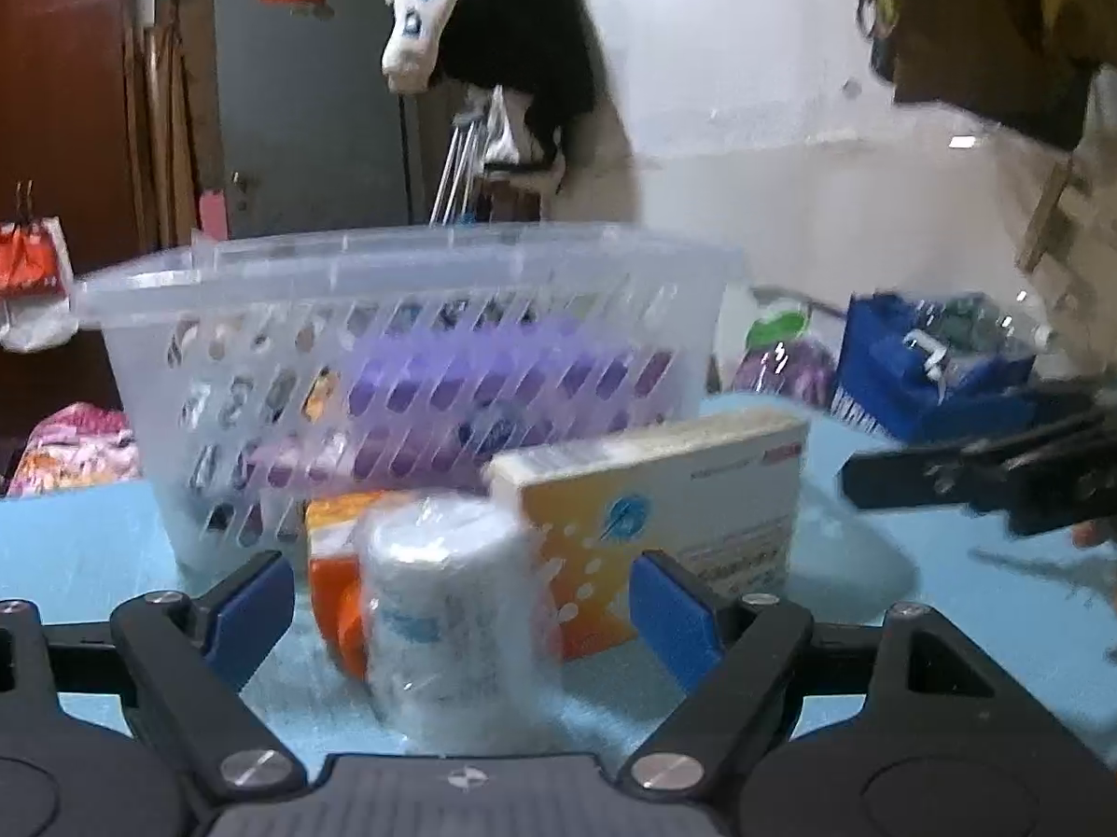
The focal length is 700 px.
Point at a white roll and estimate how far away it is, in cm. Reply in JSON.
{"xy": [451, 615], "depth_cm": 16.2}
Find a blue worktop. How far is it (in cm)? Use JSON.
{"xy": [30, 535], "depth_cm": 31.7}
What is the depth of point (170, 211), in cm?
245.9
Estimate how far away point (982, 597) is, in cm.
22.4
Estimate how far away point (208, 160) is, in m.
2.533
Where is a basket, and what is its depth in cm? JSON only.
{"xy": [403, 385], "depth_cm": 26.4}
